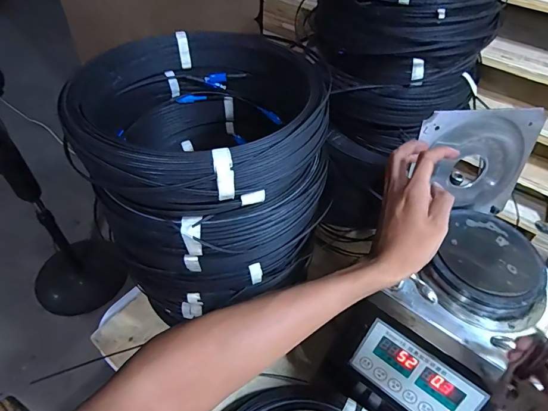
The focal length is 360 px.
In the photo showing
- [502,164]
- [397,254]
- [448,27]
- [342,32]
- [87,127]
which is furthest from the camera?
[342,32]

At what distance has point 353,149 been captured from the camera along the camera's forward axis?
0.708 m

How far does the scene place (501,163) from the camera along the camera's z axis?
49.3 centimetres

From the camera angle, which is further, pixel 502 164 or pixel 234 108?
pixel 234 108

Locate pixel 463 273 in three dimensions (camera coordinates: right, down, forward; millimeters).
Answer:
(235, 84, 442)

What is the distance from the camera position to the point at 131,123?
1.676 ft

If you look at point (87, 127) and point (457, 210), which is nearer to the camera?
point (87, 127)

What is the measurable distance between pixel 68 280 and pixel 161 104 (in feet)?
4.706

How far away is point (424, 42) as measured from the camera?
56.2cm

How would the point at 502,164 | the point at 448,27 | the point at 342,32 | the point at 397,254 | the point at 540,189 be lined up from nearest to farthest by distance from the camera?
the point at 397,254, the point at 502,164, the point at 448,27, the point at 342,32, the point at 540,189

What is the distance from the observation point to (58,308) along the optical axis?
5.306 ft

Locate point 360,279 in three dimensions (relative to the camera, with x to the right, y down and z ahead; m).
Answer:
(0.089, 0.076, 0.367)

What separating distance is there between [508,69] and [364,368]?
26.95 inches

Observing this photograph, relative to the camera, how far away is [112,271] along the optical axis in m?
1.661

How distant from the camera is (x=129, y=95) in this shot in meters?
0.495

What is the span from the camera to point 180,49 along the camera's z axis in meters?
0.513

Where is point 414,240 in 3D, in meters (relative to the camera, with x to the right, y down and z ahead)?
(0.148, 0.037, 0.375)

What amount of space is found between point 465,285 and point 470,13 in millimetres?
412

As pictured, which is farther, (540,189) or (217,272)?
(540,189)

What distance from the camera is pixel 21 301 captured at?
5.201 ft

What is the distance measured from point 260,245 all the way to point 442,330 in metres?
0.242

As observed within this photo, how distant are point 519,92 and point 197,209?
92.7cm

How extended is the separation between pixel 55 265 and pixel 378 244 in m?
1.684
